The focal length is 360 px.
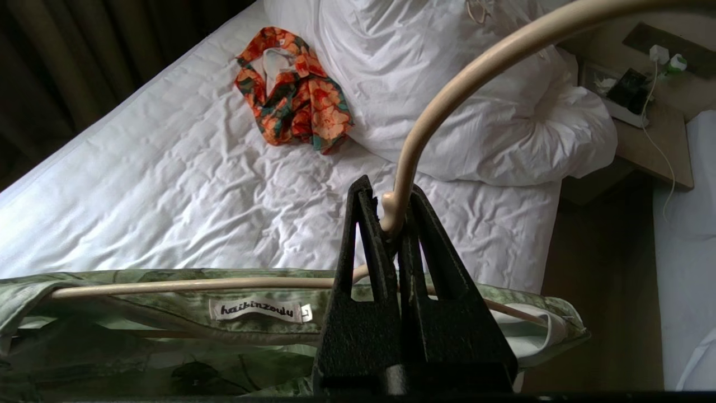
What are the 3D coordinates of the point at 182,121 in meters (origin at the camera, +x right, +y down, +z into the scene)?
(-0.462, -0.215, 0.937)

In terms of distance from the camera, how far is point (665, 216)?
135.8cm

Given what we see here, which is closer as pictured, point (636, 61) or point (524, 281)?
point (524, 281)

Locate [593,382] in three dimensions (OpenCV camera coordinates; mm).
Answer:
(920, 700, 1395)

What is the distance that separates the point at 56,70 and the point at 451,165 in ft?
4.80

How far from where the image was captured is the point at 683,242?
1217 millimetres

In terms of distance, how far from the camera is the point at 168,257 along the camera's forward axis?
751 millimetres

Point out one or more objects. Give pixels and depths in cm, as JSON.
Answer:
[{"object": "bedside tabletop", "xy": [654, 128], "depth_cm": 142.1}]

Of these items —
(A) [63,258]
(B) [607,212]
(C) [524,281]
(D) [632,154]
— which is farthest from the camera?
(B) [607,212]

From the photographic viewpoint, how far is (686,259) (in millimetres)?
1176

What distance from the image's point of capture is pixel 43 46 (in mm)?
1245

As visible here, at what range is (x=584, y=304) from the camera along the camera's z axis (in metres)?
1.59

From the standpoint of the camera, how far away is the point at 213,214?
816 mm

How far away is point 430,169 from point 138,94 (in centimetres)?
80.8

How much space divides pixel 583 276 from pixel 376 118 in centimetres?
136.4

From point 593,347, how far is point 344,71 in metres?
1.48

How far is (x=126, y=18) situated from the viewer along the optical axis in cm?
142.1

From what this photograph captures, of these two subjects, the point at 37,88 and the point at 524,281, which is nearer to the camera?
the point at 524,281
